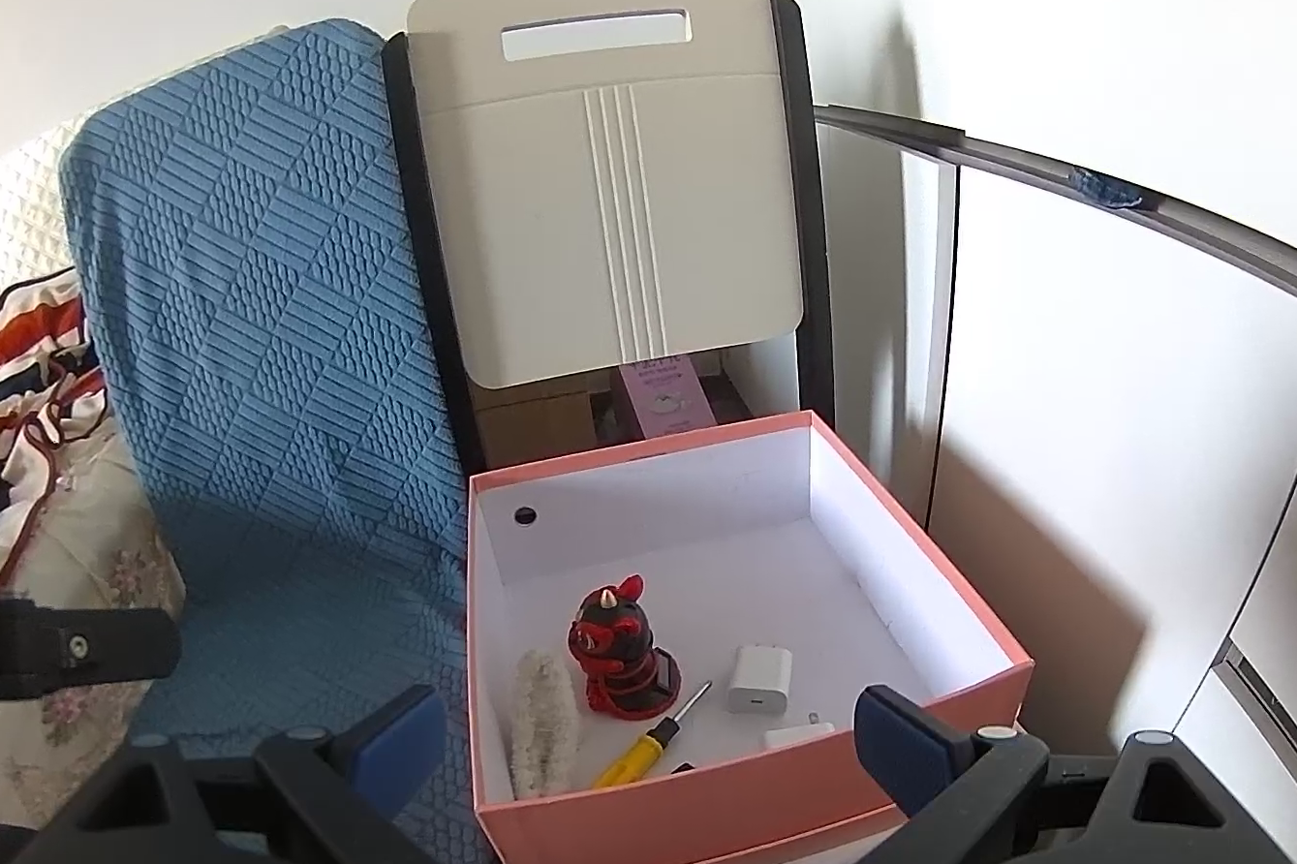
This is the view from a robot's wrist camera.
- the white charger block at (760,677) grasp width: 43mm.
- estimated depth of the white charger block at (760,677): 490mm.
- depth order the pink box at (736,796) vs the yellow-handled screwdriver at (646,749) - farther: The yellow-handled screwdriver.
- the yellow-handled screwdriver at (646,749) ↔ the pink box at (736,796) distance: 134mm.
